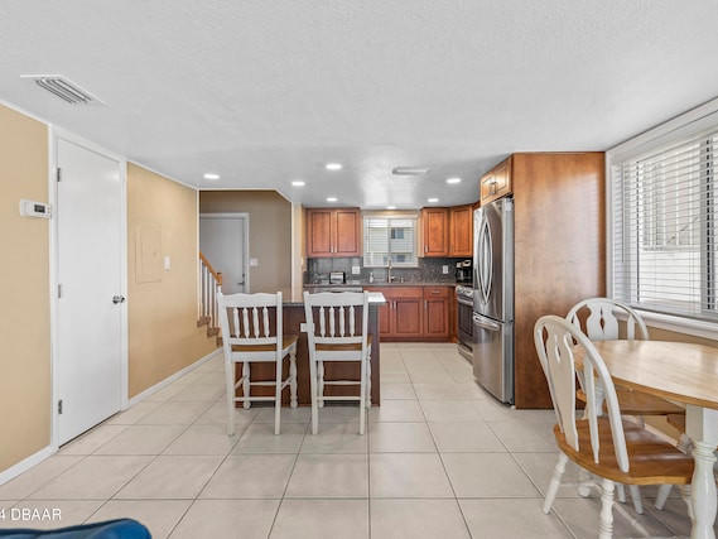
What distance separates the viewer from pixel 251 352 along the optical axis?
278cm

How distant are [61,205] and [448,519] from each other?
10.3 feet

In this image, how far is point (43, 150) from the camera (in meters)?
2.47

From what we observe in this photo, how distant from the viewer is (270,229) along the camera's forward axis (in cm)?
610

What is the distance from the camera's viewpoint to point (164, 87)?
202 centimetres

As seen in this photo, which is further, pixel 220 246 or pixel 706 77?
pixel 220 246

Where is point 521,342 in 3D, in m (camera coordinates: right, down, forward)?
(1.43, 0.64, 3.20)

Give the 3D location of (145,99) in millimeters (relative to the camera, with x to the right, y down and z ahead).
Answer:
(-1243, -993, 2157)

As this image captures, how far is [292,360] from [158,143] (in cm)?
206

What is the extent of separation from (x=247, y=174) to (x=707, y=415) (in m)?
3.94

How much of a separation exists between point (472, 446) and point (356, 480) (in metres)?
0.89

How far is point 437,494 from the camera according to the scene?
2008 millimetres

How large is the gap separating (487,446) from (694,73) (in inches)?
97.9

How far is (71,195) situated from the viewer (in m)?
2.69

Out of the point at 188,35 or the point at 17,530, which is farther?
the point at 188,35

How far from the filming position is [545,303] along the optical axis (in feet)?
10.5

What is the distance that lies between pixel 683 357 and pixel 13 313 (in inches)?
147

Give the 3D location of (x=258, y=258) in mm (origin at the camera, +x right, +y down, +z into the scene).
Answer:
(-1671, -186, 6103)

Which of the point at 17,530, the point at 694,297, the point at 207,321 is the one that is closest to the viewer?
the point at 17,530

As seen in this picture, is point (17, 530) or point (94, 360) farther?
point (94, 360)

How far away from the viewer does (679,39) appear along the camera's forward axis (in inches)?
62.6

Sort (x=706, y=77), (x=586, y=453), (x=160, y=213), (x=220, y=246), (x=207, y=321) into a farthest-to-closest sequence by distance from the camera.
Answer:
(x=220, y=246)
(x=207, y=321)
(x=160, y=213)
(x=706, y=77)
(x=586, y=453)

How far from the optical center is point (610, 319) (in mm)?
2645
